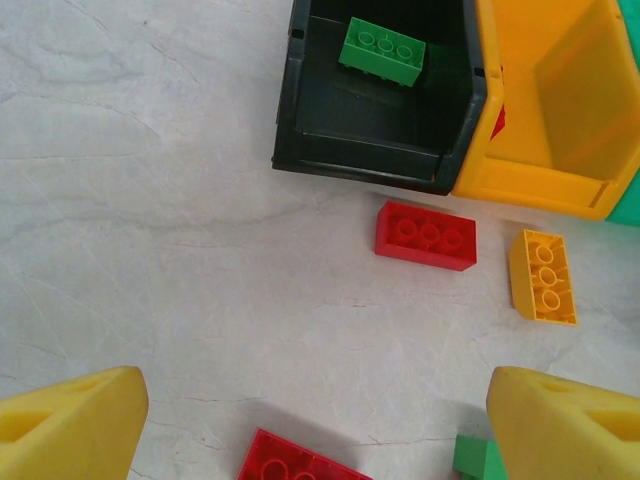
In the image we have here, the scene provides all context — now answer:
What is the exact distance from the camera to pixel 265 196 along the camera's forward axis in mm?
267

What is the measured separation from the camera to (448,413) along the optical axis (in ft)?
0.783

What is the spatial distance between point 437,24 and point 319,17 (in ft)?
0.325

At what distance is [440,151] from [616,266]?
182 millimetres

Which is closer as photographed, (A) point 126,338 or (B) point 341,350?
(A) point 126,338

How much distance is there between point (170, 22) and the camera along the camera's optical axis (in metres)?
0.305

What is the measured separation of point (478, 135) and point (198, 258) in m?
0.190

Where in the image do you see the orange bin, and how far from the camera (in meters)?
(560, 130), 0.323 meters

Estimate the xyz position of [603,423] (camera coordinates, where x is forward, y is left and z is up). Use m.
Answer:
(0.069, -0.052, -0.032)

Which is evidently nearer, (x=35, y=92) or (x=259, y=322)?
(x=259, y=322)

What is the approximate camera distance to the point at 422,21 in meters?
0.321

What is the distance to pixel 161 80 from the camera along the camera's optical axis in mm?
284

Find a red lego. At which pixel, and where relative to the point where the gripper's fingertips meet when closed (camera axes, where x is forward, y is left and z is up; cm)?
(426, 235), offset (16.8, -7.4, 3.9)

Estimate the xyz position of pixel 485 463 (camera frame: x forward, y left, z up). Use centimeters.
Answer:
(20.1, -8.9, -11.5)

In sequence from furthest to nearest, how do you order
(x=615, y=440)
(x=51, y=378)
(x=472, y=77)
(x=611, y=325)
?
1. (x=611, y=325)
2. (x=472, y=77)
3. (x=51, y=378)
4. (x=615, y=440)

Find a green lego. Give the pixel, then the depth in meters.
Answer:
[381,47], 0.312 meters

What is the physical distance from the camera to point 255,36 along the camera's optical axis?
317 millimetres

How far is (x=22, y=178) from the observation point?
9.41 inches

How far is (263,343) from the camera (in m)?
0.232

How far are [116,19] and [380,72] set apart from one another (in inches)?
8.17

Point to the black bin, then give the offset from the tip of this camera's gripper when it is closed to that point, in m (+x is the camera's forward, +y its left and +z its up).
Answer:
(370, 160), offset (0.157, -0.035, 0.086)
